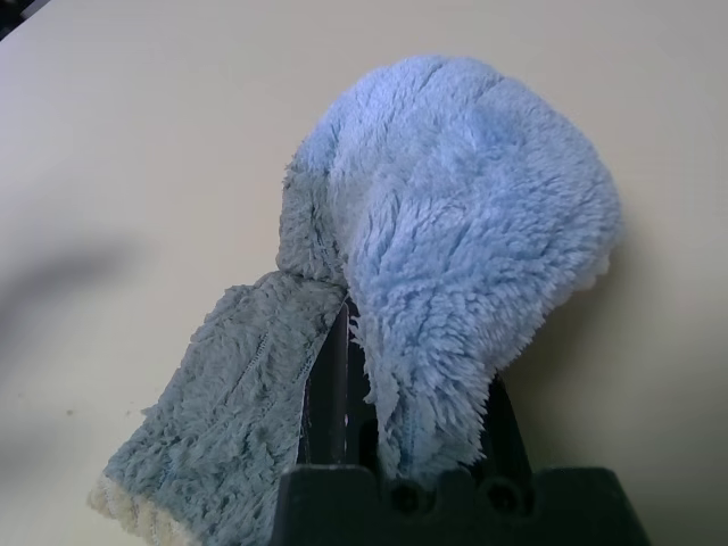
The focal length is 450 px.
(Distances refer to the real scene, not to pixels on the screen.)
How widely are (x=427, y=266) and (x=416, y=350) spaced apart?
0.015 meters

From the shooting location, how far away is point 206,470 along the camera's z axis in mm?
96

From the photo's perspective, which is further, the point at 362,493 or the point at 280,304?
the point at 280,304

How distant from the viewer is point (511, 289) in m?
0.077

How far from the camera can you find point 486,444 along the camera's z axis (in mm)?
76

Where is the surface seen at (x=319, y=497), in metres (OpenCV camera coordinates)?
(-0.005, 0.031, 0.061)

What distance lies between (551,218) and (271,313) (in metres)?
0.069

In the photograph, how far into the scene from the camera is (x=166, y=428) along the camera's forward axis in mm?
101

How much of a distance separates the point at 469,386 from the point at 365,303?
2.2cm

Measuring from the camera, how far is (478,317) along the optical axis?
7.5 centimetres

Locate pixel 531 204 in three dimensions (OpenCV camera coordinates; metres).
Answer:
(0.031, -0.012, 0.079)

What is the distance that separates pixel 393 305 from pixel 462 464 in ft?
0.092

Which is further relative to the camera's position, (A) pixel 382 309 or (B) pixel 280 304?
(B) pixel 280 304

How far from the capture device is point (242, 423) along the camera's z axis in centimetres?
10.0

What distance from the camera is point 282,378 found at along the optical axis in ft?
0.346

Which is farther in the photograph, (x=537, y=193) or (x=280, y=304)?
(x=280, y=304)

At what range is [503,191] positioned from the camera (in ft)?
0.265

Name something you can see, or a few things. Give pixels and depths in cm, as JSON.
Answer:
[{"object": "rumpled cloth", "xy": [456, 229], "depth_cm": 7.9}]
